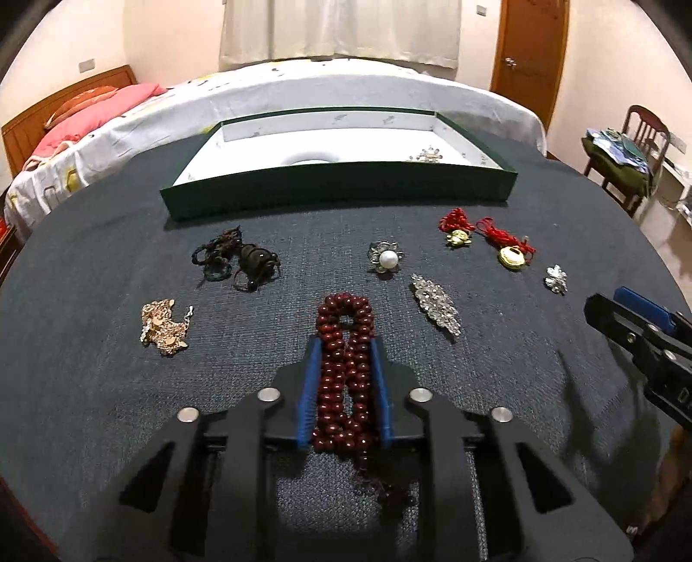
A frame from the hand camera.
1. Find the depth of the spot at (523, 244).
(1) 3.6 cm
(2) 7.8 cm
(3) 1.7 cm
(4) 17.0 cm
(4) 17.0 cm
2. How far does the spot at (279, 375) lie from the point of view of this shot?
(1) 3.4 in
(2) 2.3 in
(1) 3.4 in
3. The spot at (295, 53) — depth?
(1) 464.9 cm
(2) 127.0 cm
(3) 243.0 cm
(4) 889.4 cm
(2) 127.0 cm
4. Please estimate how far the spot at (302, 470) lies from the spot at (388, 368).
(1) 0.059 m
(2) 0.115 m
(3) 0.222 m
(1) 0.059 m
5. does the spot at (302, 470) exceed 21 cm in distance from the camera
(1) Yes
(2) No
(2) No
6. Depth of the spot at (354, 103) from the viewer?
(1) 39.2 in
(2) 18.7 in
(2) 18.7 in
